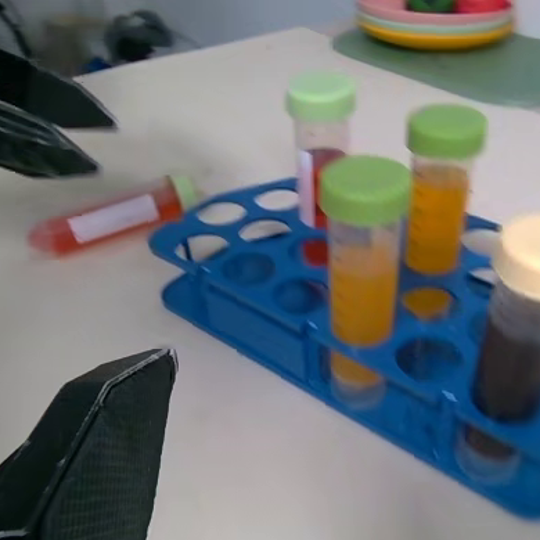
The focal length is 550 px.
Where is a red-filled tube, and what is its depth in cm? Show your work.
Pixel: (63, 236)
Edges: (31, 242), (195, 190)
Size in the image = √((195 - 31)² + (242 - 190)²) = 172 px
Actual size ≈ 11.5 cm
Depth = focal length × actual size / size in the image = 550 × 11.5 / 172 = 36.8 cm
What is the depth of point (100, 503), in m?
0.068
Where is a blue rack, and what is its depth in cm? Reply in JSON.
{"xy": [252, 295], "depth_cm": 26.2}
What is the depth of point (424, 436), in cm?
24.4
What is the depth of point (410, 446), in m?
0.244
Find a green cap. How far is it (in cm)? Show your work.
Pixel: (363, 189)
Edges: (321, 191), (410, 191)
Size in the image = 410 - 321 = 89 px
Actual size ≈ 3.2 cm
Depth = focal length × actual size / size in the image = 550 × 3.2 / 89 = 19.8 cm
